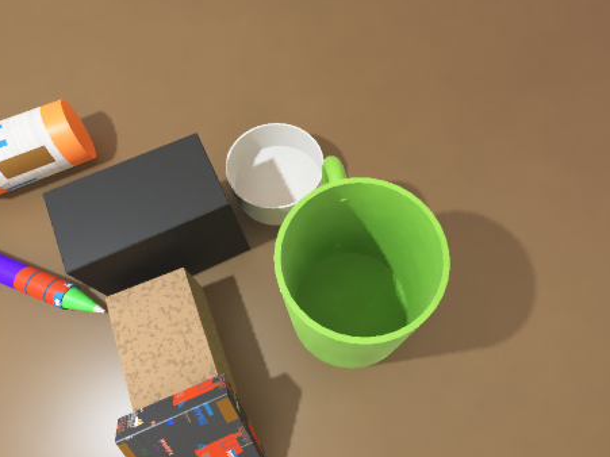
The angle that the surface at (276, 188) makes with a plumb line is 90°.
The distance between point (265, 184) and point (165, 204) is 10.3 cm.
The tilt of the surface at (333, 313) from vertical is 90°.
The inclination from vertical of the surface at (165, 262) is 0°.
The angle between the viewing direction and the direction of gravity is 23°.
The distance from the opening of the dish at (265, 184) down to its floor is 2.8 cm.
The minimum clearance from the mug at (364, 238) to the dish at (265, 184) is 1.1 cm.
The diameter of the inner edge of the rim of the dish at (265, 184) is 6.8 cm.
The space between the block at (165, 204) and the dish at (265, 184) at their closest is 0.6 cm.
